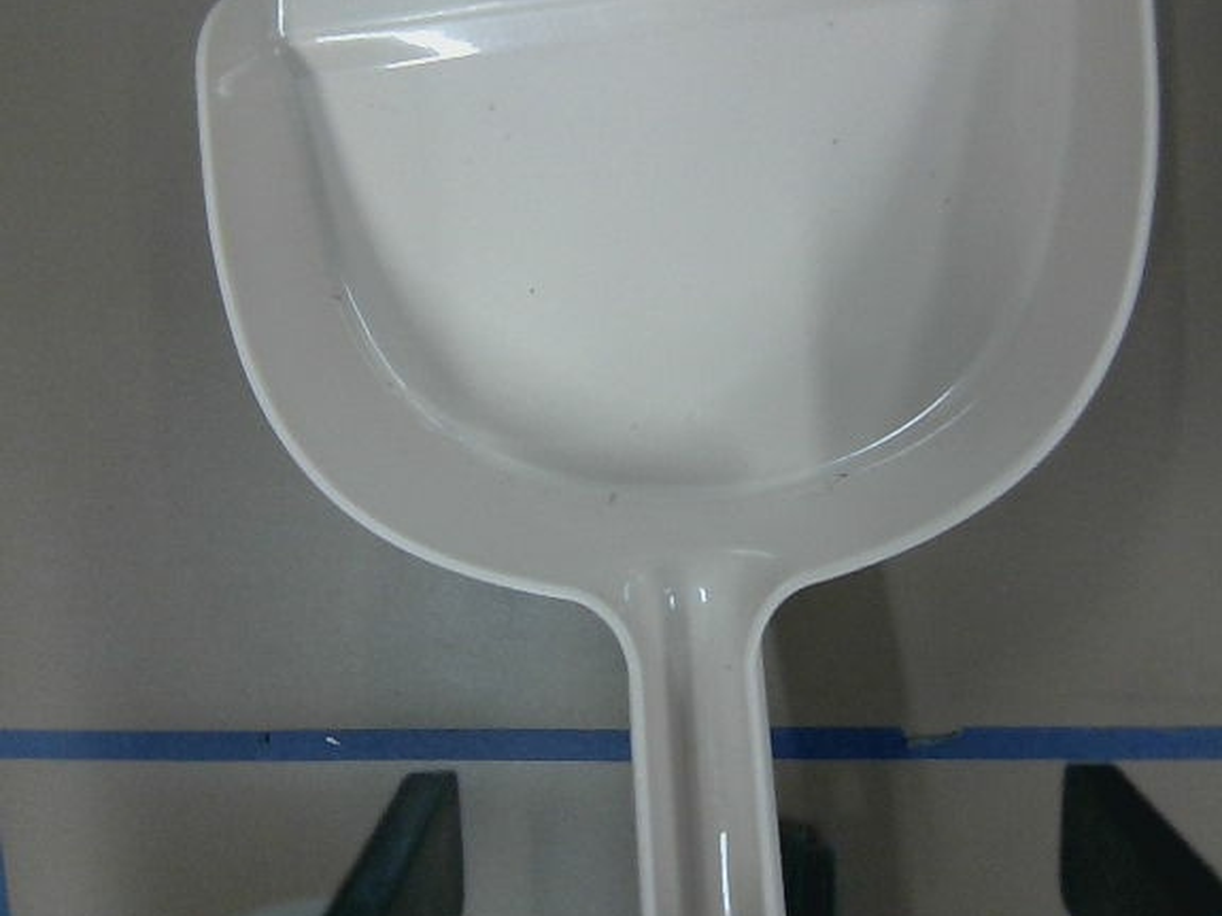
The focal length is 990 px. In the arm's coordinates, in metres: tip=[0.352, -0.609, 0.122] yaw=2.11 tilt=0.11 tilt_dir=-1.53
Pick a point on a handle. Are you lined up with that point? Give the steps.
Handle: at (691, 630)
Spot straight below the gripper: (766, 687)
Gap right in the picture ≈ -0.016 m
Gap up in the picture ≈ 0.012 m
Picture right, in the arm's axes = (cos(yaw), sin(yaw)) = (cos(2.11), sin(2.11)) = (-0.513, 0.858)
Picture up, in the arm's axes = (-sin(yaw), cos(yaw)) = (-0.858, -0.513)
Move = gap right × picture right + gap up × picture up = -0.016 × (-0.513, 0.858) + 0.012 × (-0.858, -0.513) = (-0.002, -0.020) m
Target = tip + move = (0.352, -0.609) + (-0.002, -0.020) = (0.350, -0.629) m
Distance to move = √((-0.002)² + (-0.020)²) = 0.02010 m
Lined up (within 0.02 m)? 0.02010 ≥ 0.02, so no
